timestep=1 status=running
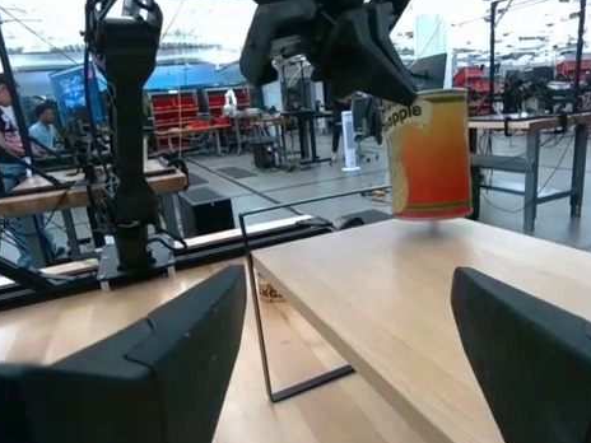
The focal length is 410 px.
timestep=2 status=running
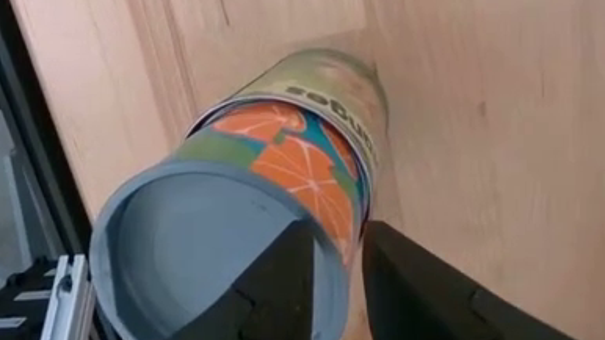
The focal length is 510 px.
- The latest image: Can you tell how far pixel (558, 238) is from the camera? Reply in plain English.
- Roughly 25.2cm from the viewpoint.
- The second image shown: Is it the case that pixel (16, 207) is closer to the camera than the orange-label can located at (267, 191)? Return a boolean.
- False
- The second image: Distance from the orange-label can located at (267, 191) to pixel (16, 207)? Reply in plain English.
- Straight line: 148.5cm.
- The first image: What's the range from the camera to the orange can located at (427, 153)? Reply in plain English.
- It's roughly 32.1cm from the lens.
